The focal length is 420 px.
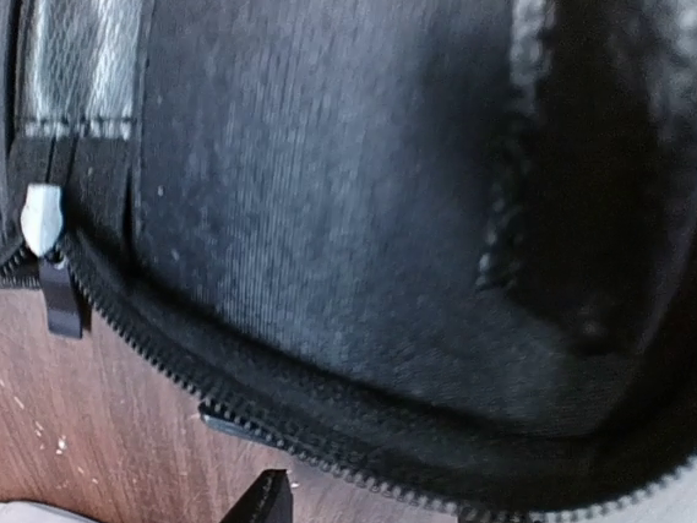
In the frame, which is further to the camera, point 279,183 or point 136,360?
point 136,360

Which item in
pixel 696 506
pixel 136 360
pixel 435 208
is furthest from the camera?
pixel 696 506

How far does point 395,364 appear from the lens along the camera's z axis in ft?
0.159

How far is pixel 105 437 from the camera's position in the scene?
0.313 ft

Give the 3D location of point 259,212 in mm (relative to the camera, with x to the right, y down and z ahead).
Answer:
(-11, -6, 51)

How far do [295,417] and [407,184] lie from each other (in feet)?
0.101

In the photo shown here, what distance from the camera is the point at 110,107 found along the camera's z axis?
5.6cm

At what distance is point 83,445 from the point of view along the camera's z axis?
97 millimetres

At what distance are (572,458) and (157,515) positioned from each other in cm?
12.8

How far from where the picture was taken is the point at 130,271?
63mm

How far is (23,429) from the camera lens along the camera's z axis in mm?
94

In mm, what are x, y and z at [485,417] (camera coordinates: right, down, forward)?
(16, 19, 45)

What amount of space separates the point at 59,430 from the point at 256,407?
0.297ft

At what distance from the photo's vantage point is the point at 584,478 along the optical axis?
38 millimetres

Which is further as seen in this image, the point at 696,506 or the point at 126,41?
the point at 696,506

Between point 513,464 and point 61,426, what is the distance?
0.117 metres

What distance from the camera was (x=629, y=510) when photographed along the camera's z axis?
0.132 m

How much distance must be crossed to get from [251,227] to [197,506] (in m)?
0.103

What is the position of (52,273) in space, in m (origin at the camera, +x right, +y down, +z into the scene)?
(-0.058, 0.002, 0.067)

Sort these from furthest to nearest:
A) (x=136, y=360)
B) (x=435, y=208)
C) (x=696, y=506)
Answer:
(x=696, y=506)
(x=136, y=360)
(x=435, y=208)

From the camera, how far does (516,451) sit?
0.043 metres

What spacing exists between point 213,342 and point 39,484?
4.88 inches
